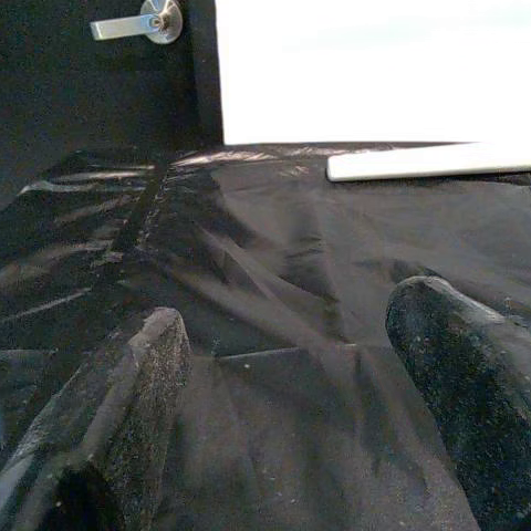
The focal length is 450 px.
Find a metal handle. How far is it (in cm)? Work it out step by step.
Location: (159, 21)
Endpoints: (92, 22), (181, 22)
Span in pixels = 181 - 92 = 89 px
Real span ≈ 12.4 cm
Distance from the camera = focal length · real span / span in pixels = 450 · 12.4 / 89 = 62.7 cm
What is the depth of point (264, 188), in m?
0.459
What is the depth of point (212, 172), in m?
0.498
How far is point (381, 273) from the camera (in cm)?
32.8
